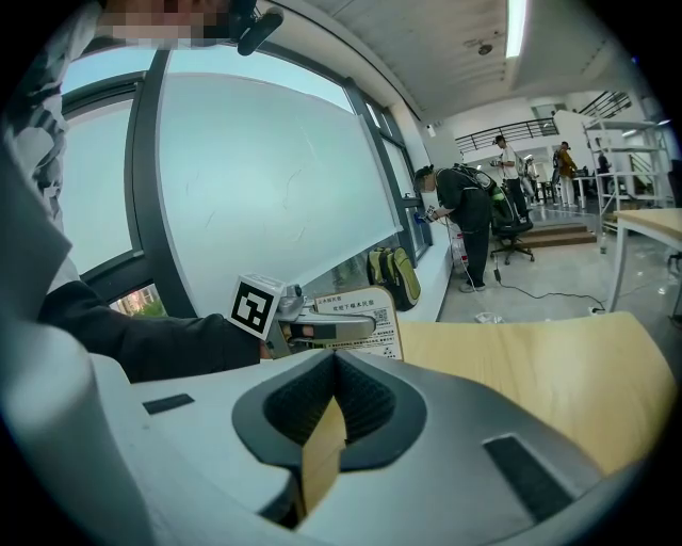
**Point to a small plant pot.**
The camera can't see the small plant pot from here.

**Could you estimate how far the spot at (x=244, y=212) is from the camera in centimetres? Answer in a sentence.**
The depth of the spot at (x=244, y=212) is 56.5 cm.

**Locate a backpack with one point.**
(x=391, y=276)

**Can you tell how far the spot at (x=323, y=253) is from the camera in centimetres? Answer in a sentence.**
The distance from the camera to the spot at (x=323, y=253) is 83.6 cm.

